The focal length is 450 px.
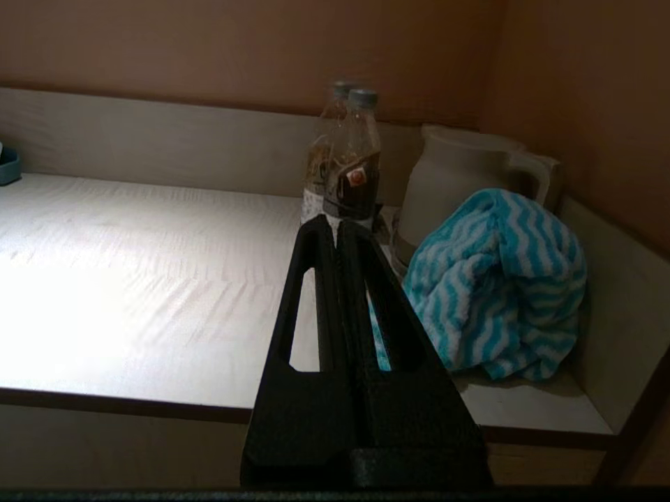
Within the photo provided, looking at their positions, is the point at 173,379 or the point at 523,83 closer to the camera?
the point at 173,379

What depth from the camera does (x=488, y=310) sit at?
0.447 meters

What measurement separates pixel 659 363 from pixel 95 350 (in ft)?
1.597

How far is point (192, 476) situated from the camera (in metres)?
0.406

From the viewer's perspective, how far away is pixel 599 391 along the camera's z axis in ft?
1.425

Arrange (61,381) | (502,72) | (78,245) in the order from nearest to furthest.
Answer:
(61,381) → (78,245) → (502,72)

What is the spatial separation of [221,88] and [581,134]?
0.562 meters

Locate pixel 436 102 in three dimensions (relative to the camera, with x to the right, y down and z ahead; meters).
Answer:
(0.177, -0.263, 0.810)

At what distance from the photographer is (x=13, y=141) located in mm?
777

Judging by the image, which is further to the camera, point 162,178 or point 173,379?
point 162,178

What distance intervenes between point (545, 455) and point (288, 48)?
679 millimetres

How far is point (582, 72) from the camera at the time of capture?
0.532 metres

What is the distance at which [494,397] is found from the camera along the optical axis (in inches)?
17.08

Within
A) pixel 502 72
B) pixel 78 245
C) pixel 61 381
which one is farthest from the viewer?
pixel 502 72

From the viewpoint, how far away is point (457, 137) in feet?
1.888

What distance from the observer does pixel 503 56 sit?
2.406 feet

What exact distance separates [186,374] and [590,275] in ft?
1.315

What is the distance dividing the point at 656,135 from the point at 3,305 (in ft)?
2.170

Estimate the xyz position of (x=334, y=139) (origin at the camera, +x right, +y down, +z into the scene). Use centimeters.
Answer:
(-0.2, -14.2, 57.5)

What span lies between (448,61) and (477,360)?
549 millimetres

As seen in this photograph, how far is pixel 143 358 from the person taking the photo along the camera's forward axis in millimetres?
412

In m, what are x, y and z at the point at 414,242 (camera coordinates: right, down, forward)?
(0.102, -0.010, 0.596)

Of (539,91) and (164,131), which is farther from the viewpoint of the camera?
(164,131)
